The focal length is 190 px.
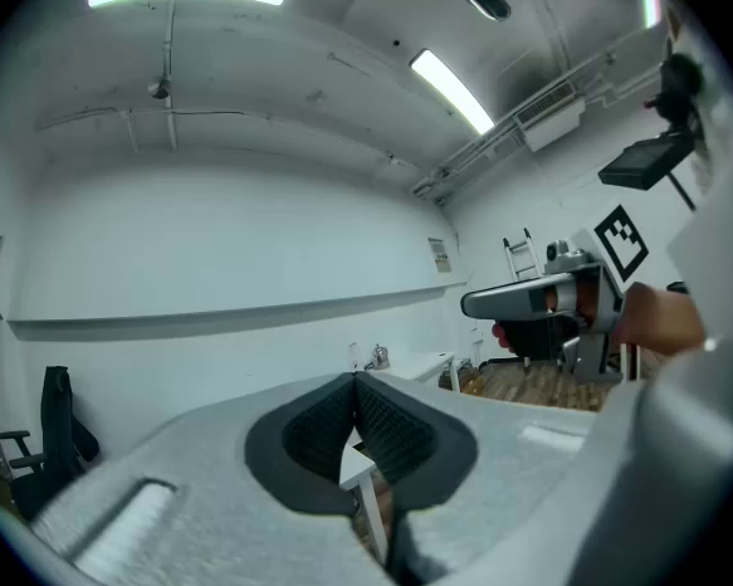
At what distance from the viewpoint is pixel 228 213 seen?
4.046ft

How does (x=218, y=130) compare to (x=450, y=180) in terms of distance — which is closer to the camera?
(x=218, y=130)

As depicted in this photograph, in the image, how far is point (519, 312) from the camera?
13.6 centimetres

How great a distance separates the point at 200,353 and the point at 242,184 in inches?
57.29

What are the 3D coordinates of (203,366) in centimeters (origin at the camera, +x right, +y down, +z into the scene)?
(-114.8, 54.2, 103.7)

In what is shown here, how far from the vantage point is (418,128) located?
189.5 cm

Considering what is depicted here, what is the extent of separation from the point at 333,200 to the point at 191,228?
1394 mm

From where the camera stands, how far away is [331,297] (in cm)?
161.0

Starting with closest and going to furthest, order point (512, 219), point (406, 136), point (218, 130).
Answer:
1. point (218, 130)
2. point (406, 136)
3. point (512, 219)

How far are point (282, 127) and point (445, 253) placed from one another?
2894 millimetres

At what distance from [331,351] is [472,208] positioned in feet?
11.279

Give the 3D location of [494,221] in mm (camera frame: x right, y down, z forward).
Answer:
(2237, -1202, 2816)

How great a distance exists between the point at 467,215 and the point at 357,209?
2.361 m

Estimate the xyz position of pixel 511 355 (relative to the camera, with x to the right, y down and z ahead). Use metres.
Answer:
(2.436, 1.070, 2.715)

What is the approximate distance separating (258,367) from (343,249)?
1.291 metres

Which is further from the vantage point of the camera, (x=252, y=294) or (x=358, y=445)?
(x=358, y=445)

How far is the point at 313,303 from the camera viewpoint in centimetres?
164.0

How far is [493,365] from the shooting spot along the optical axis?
2.868 meters

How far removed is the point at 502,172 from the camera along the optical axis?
8.324ft

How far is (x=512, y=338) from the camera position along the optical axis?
17.1 cm

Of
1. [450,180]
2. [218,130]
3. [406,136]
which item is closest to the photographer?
[218,130]

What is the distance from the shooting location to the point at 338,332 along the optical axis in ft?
5.666
